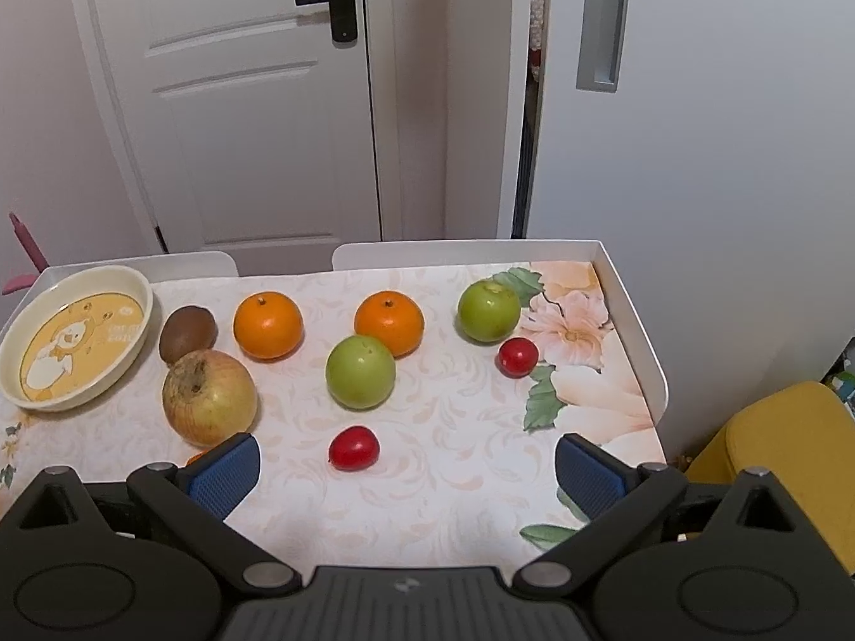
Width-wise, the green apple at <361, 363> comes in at 5.3 cm.
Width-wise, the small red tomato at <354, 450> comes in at 3.6 cm.
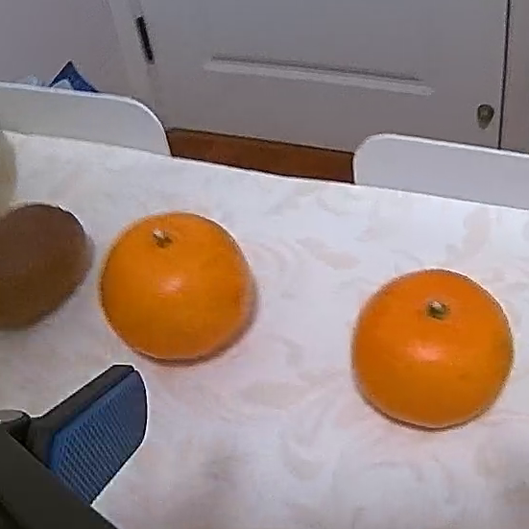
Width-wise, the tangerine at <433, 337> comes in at 5.7 cm.
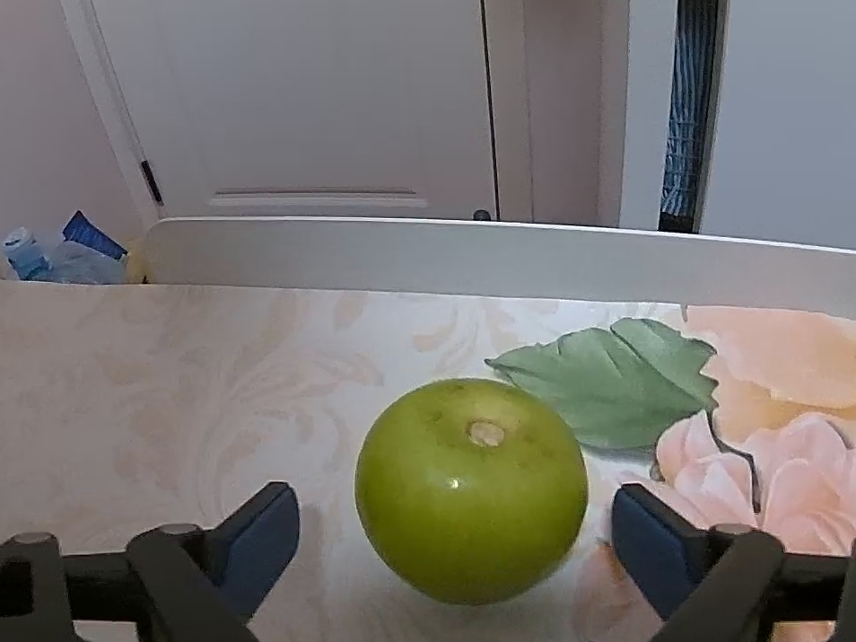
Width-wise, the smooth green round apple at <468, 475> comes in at 5.2 cm.
